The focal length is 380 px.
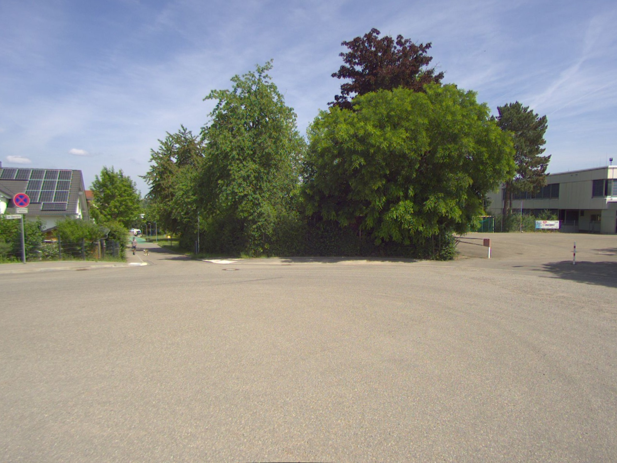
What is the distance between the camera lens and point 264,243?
75.7ft

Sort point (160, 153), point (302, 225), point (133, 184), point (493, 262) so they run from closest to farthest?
point (493, 262), point (302, 225), point (160, 153), point (133, 184)

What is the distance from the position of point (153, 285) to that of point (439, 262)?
13693 millimetres

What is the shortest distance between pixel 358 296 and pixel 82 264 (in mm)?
13057

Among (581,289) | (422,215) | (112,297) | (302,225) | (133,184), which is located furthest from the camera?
(133,184)

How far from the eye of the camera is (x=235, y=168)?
2323 centimetres

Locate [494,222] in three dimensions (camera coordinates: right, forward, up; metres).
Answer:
(25.07, 52.66, 1.14)

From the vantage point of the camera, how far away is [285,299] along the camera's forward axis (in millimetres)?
8713

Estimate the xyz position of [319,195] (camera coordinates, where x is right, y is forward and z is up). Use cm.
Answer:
(65, 2260, 208)

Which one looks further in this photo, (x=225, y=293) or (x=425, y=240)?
(x=425, y=240)

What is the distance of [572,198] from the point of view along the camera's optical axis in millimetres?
54540

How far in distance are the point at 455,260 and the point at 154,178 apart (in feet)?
125

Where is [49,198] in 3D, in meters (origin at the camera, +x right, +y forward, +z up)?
(-21.50, 30.52, 2.60)

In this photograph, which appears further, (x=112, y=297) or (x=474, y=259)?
(x=474, y=259)

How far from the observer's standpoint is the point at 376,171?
1876 cm

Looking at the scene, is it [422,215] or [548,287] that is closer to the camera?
[548,287]

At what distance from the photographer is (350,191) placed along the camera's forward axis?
73.2ft

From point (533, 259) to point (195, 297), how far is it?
16.6 metres

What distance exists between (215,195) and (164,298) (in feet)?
56.4

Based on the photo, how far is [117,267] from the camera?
50.5 ft

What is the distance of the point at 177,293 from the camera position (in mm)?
9243

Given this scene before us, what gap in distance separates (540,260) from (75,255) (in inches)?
896

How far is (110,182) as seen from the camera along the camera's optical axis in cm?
5275
